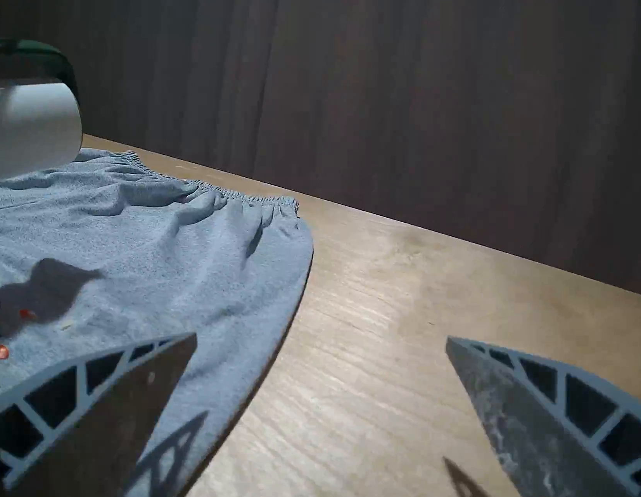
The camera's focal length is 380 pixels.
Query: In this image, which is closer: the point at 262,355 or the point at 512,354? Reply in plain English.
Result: Between the point at 262,355 and the point at 512,354, the one closer to the camera is the point at 512,354.
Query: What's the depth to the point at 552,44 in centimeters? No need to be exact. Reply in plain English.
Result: The scene depth at the point at 552,44 is 81 centimetres.
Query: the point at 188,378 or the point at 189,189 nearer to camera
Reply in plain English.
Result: Comparing the point at 188,378 with the point at 189,189, the nearer to the camera is the point at 188,378.
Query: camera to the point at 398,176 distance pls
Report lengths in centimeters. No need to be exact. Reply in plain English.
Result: The camera is separated from the point at 398,176 by 109 centimetres.
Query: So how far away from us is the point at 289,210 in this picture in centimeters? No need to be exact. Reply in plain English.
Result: Seen from the camera, the point at 289,210 lies at a depth of 36 centimetres.
